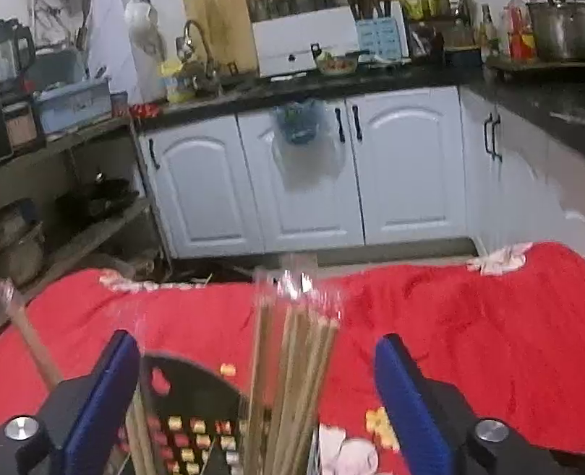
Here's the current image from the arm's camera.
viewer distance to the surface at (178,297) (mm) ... 604
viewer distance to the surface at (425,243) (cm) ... 170.5
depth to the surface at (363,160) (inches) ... 63.0
